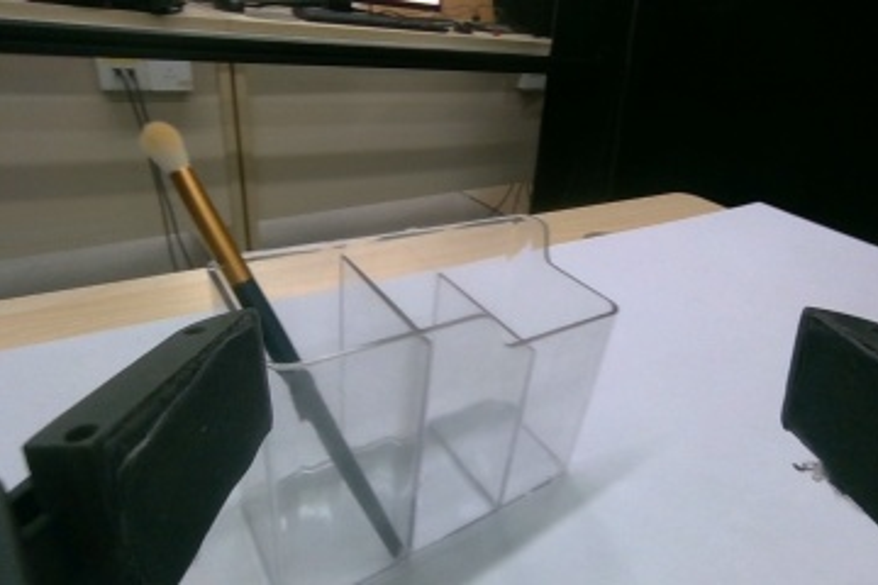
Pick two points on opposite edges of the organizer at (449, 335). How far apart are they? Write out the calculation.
Physical span ~ 11.3 cm
Opposite edges: (403, 232), (446, 533)
Span in the image = sqrt((446 - 403)**2 + (533 - 232)**2) = 304 px
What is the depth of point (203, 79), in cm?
120.7
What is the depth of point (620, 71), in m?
1.440
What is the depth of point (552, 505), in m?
0.221
